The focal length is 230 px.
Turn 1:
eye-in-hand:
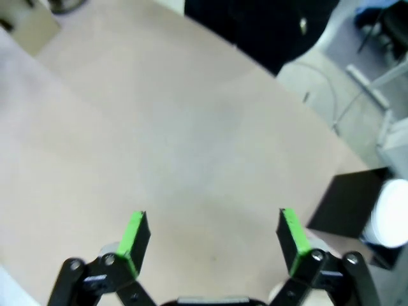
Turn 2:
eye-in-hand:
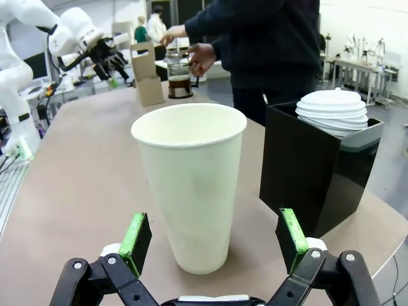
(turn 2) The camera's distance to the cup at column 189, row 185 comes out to 15.9 cm.
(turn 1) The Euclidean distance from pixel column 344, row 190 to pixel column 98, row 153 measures 39.8 cm.
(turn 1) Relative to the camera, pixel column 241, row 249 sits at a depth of 34.6 cm.
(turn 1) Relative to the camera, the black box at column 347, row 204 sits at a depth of 29.4 cm.
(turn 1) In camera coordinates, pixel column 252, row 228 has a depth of 35.3 cm.
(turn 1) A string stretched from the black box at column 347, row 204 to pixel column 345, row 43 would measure 194.4 cm.
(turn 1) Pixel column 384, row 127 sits 147.1 cm from the camera.
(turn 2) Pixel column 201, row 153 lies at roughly 14.5 cm from the camera.
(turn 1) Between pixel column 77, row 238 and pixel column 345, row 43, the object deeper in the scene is pixel column 345, row 43.
